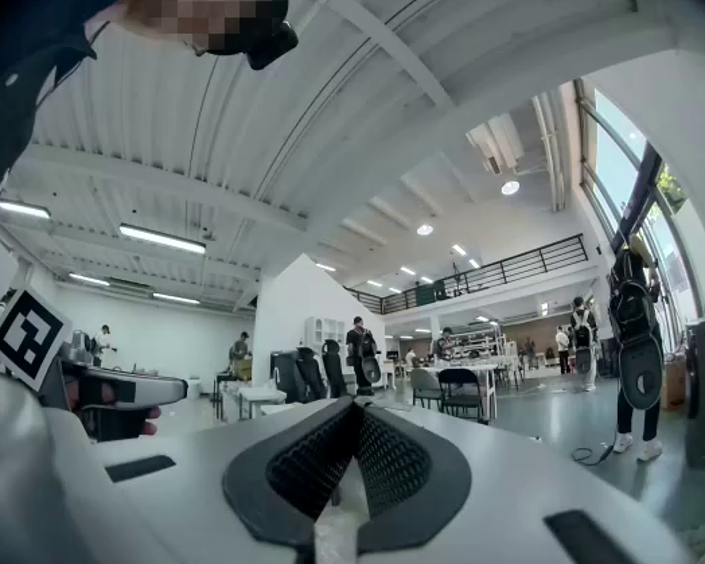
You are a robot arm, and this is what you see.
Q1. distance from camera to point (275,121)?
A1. about 1.25 m

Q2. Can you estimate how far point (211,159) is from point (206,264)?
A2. about 2.19 m

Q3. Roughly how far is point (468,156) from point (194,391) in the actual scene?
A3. about 9.14 m

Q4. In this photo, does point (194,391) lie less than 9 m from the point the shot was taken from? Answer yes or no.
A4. yes

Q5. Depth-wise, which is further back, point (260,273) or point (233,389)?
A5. point (260,273)

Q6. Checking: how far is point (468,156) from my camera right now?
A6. about 4.32 m

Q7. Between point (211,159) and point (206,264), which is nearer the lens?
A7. point (211,159)

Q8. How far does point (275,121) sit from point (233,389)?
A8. about 3.20 m

